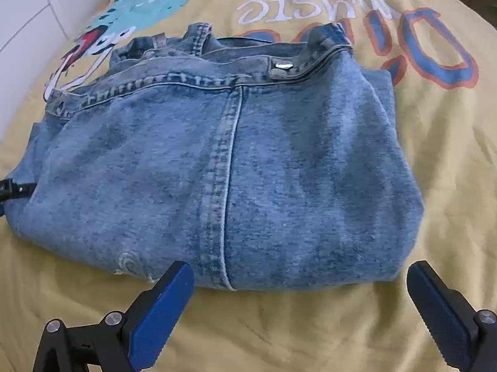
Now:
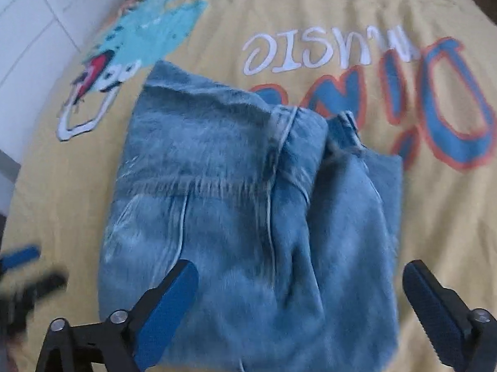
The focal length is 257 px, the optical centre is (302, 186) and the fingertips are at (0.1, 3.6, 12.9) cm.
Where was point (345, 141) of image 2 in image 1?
[338, 39]
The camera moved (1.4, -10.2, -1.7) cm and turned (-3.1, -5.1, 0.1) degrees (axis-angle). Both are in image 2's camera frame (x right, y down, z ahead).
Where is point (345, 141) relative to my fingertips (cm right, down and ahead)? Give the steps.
Same point in image 1: (338, 39)
Lens distortion: too large to triangulate
Depth by eye ≈ 20.5 cm
Right of the camera = (x - centre x) · depth / focal length = (345 - 302) · 20.5 / 257 = 3.4 cm
Down from the camera = (y - centre y) · depth / focal length = (141 - 186) · 20.5 / 257 = -3.6 cm
From the fingertips = (right, down, depth) - fingertips = (3.4, -3.6, 20.5) - (0.1, 3.6, 12.9) = (3.3, -7.2, 7.6) cm
Between the fingers? no
